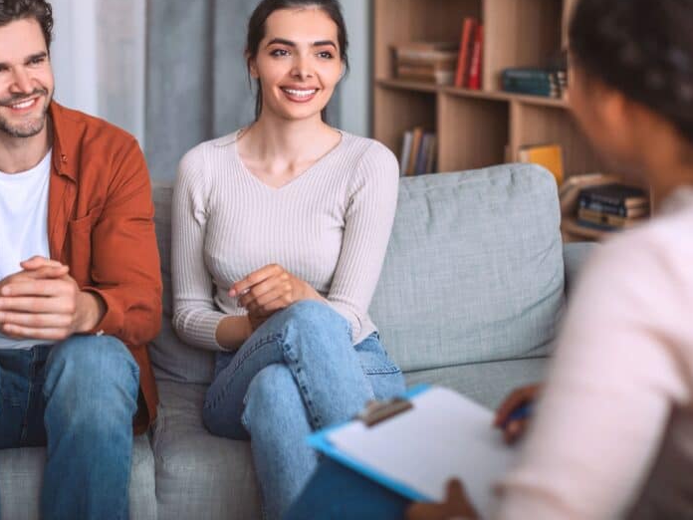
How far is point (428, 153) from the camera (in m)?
4.227
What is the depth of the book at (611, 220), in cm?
338.3
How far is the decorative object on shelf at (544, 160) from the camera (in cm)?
366.6
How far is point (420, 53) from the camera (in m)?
4.137
